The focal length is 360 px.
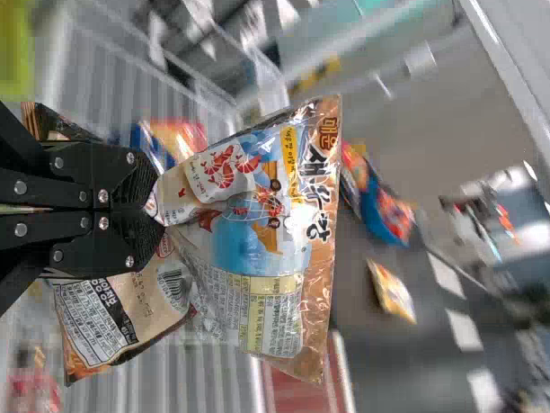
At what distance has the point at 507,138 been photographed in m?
1.613

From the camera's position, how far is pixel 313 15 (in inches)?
81.20

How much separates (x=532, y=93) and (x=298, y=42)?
2.023 metres

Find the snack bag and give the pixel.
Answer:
[208, 214]

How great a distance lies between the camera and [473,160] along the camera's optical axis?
173.9cm

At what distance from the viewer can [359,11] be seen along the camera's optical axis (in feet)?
6.024

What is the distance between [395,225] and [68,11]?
4.294 feet

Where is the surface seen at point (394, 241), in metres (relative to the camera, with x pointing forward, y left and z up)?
(1.484, -0.503, -0.149)

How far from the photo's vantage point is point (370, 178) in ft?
4.876

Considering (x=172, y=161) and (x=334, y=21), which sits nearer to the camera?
(x=172, y=161)

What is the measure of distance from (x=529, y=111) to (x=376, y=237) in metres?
1.214

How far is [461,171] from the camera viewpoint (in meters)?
1.815

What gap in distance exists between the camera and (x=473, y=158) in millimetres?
1732

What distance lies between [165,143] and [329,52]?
0.817 ft

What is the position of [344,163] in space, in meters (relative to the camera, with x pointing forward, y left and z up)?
(1.368, -0.270, 0.167)

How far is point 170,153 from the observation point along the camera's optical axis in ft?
1.522
